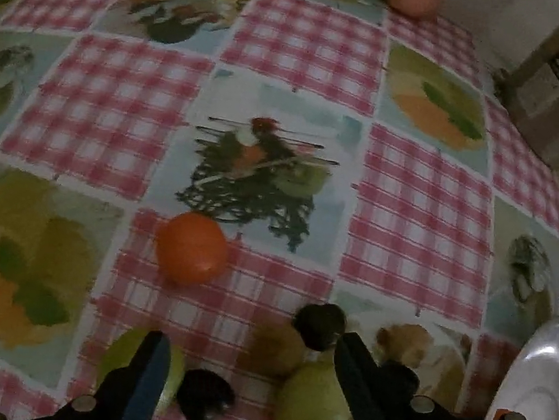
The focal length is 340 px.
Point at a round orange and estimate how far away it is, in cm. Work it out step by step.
Location: (192, 246)
Endpoints: (187, 213), (196, 283)
Size in the image = √((196 - 187)² + (283 - 213)²) = 71 px
Actual size ≈ 3.6 cm
Distance = focal length · actual size / size in the image = 340 · 3.6 / 71 = 17.2 cm
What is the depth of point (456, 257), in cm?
21.4
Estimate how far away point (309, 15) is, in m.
0.257
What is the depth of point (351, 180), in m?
0.217
